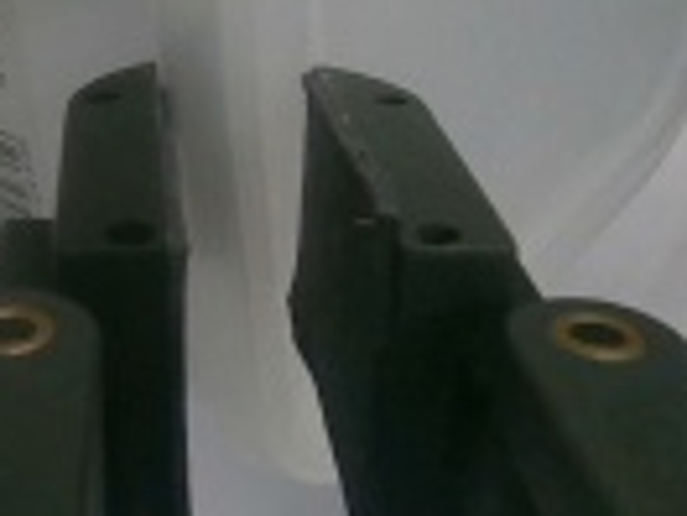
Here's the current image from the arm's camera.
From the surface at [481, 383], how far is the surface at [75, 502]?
I'd say 33 mm.
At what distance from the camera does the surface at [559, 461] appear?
It's roughly 70 mm from the lens.
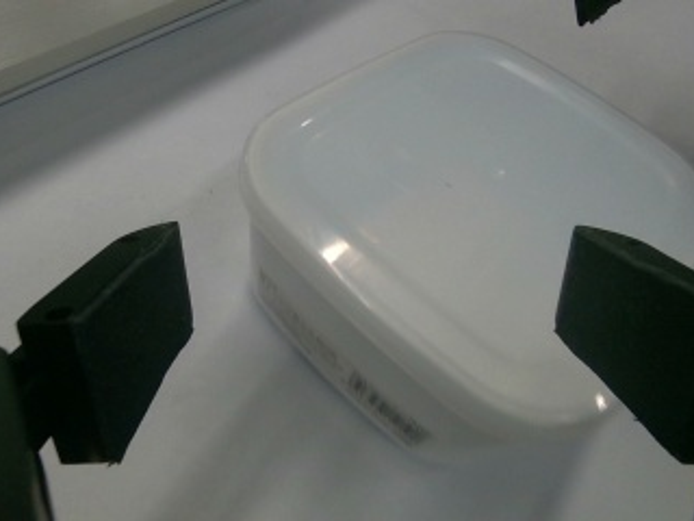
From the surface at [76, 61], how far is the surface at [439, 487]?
I'd say 229 mm.
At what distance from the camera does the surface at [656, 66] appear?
It's roughly 332 mm from the lens.
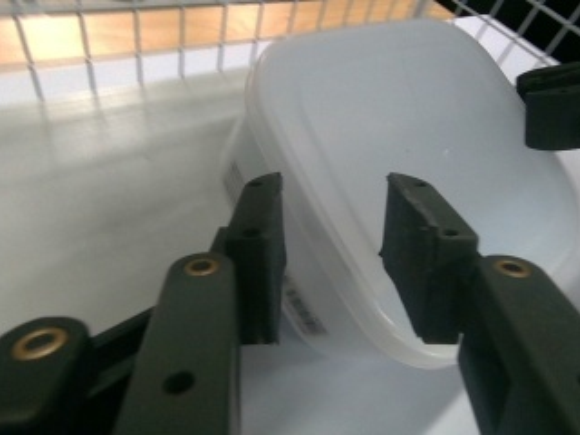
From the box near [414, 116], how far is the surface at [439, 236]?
I'd say 93 mm.
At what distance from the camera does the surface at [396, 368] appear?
It's roughly 170 mm from the lens.
